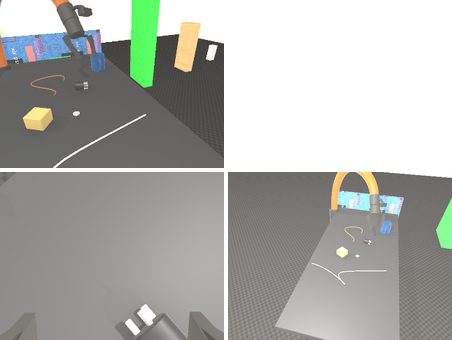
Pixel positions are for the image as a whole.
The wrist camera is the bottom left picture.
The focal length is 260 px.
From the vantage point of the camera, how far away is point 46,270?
27.2 cm

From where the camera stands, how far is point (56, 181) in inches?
12.13

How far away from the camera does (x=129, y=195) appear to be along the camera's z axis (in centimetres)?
31.7

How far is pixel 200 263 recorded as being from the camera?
0.302 meters

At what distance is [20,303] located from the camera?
257 mm

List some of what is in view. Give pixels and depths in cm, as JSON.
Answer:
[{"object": "plug", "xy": [158, 337], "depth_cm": 23.2}]

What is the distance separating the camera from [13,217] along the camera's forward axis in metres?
0.285

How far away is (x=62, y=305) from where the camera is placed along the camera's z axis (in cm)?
26.2
